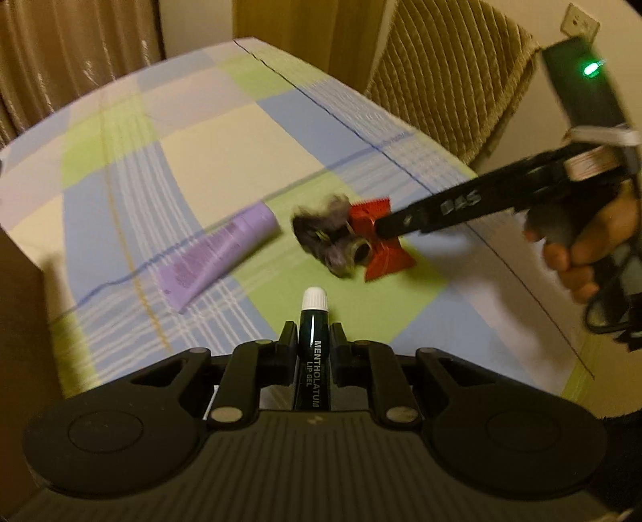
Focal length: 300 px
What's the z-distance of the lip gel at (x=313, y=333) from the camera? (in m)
0.140 m
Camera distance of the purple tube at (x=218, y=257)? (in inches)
8.8 in
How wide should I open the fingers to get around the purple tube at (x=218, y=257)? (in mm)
35 mm
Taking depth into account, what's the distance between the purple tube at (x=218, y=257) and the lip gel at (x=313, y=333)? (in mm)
117 mm
